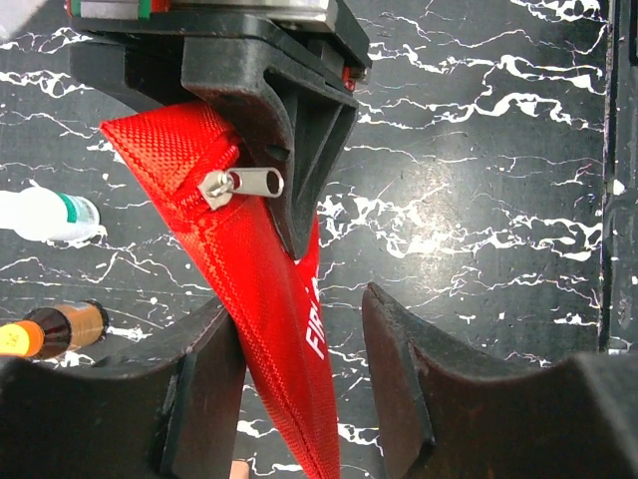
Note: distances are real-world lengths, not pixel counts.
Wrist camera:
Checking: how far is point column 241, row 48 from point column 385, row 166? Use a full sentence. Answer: Going straight from point column 241, row 48 to point column 385, row 166 covers 31.7 centimetres.
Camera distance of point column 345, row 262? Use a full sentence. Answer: Looking through the camera, point column 345, row 262 is about 38.9 centimetres away.
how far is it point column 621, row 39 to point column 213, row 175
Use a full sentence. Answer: A straight line from point column 621, row 39 to point column 213, row 175 would be 49.0 centimetres long.
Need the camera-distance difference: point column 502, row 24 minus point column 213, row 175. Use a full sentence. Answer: The depth of point column 502, row 24 minus the depth of point column 213, row 175 comes out to 29.8 centimetres.
